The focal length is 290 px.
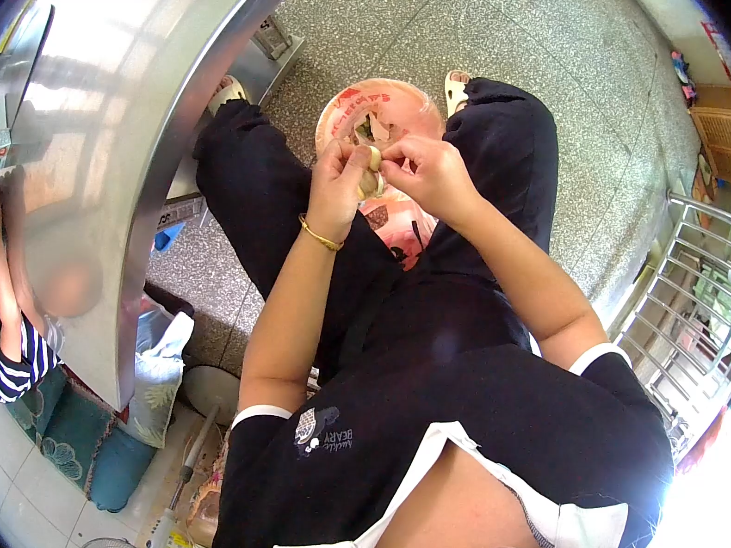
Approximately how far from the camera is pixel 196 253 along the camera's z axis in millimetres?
846

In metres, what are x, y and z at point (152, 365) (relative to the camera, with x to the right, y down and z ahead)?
(-0.582, 0.245, 0.589)

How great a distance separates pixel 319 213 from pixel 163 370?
691 mm

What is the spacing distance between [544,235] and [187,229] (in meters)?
0.978

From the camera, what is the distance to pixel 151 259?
83.4 centimetres

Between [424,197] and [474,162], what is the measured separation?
8.01 inches

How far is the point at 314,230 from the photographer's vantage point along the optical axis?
293mm

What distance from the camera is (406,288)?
1.257ft

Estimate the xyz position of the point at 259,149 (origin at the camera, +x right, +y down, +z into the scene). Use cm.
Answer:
(-13.5, -16.0, 32.1)

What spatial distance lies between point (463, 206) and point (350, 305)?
194mm

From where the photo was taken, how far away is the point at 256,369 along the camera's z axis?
0.304 meters

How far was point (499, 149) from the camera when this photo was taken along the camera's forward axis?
372 mm

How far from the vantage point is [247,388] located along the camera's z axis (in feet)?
0.968

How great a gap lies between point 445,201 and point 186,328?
0.815m

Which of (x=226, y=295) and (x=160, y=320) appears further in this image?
(x=226, y=295)

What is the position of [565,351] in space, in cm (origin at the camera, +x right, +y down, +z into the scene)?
(21.0, 7.9, 23.7)

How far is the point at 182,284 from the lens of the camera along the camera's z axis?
877 millimetres

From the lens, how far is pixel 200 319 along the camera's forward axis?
36.56 inches

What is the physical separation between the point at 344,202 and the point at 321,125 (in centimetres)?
34.4
